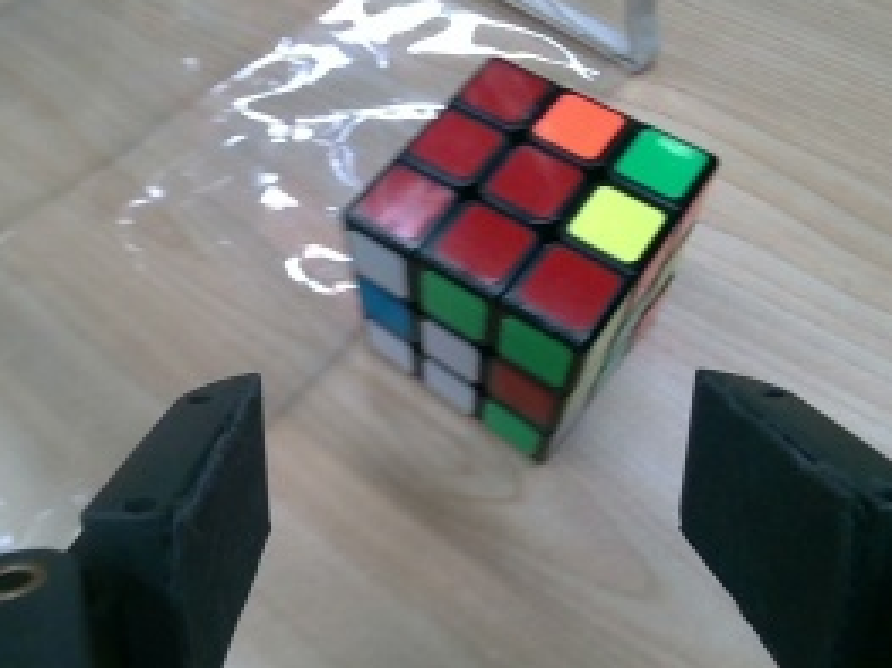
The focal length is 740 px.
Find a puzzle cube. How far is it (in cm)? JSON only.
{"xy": [527, 252], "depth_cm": 13.9}
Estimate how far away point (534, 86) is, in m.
0.157
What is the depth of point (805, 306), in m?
0.196
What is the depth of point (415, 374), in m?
0.186
